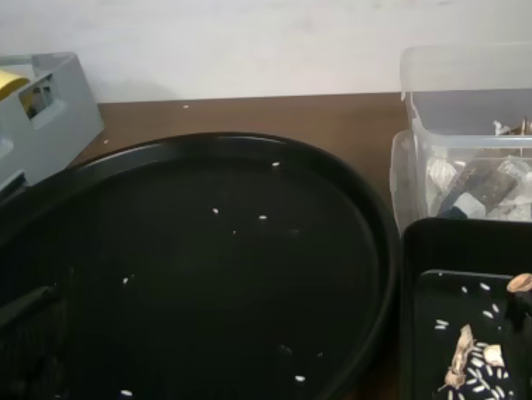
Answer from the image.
(1) 40 cm forward along the gripper axis — would that still leave it short of the black tray seen at [465, 254]? Reply YES or NO.
Solution: NO.
(2) Operator question: is the black tray seen at [465, 254] on the right of the gripper? Reply YES or NO.
Solution: YES.
